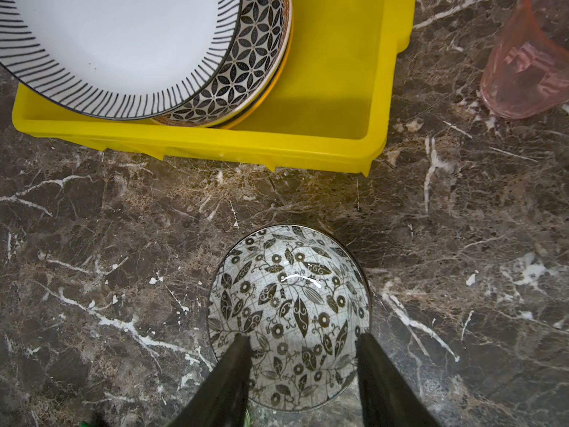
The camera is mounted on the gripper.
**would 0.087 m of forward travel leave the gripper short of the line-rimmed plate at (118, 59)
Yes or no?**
yes

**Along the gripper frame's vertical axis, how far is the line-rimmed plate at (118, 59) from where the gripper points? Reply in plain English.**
The up/down move of the end effector in its own frame that lines it up with the line-rimmed plate at (118, 59) is 0.104 m up.

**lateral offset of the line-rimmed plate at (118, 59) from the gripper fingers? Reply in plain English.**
The left/right gap between the gripper fingers and the line-rimmed plate at (118, 59) measures 0.155 m to the left.

